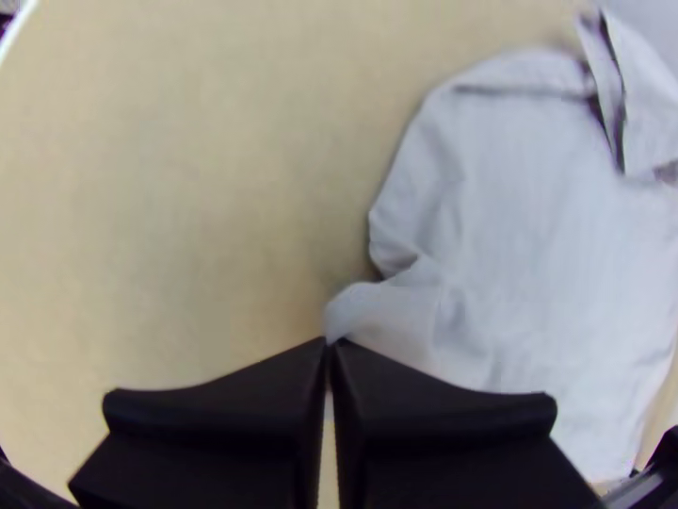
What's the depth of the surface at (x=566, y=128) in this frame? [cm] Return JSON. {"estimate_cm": 18.9}
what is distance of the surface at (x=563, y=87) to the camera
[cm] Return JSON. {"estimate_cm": 18.4}
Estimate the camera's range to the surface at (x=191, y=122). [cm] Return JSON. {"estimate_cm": 13.8}
